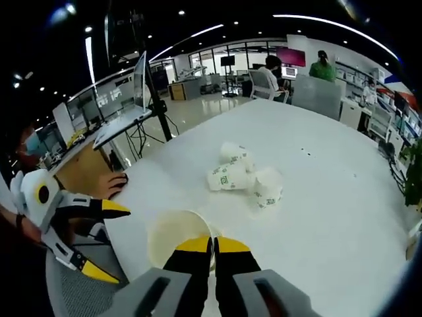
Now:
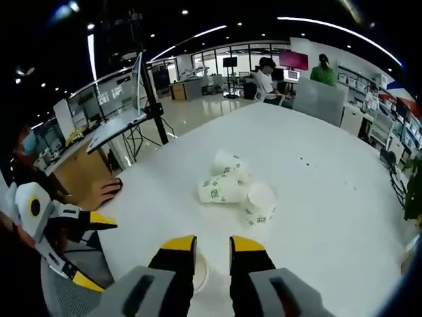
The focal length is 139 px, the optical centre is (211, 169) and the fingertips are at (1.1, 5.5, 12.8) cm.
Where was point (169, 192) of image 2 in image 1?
[178, 182]
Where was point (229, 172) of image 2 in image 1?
[236, 161]
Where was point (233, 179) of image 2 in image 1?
[241, 167]
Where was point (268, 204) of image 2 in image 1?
[277, 186]
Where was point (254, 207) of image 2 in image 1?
[264, 189]
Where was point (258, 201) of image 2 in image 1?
[268, 183]
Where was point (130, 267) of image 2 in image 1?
[142, 263]
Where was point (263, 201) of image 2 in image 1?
[273, 183]
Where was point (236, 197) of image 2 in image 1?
[244, 183]
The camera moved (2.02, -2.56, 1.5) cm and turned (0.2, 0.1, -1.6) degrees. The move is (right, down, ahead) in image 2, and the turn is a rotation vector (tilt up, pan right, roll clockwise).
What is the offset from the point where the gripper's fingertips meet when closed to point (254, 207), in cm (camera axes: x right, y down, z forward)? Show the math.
Same point in image 1: (264, 189)
Lens distortion: too large to triangulate
Depth by eye ≈ 21.0 cm
Right of the camera ≈ 6.9 cm
Down from the camera ≈ 6.2 cm
Offset = (right, down, depth) - fingertips = (6.9, 6.2, 21.0) - (1.1, 5.5, 12.8) = (5.8, 0.7, 8.2) cm
Between the fingers? no
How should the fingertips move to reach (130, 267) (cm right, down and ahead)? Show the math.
Same point in image 1: (142, 263)
Lens distortion: too large to triangulate
Depth by eye ≈ 19.8 cm
Right of the camera ≈ -17.1 cm
Down from the camera ≈ 20.4 cm
Offset = (right, down, depth) - fingertips = (-17.1, 20.4, 19.8) - (1.1, 5.5, 12.8) = (-18.2, 14.9, 7.0) cm
Between the fingers? no
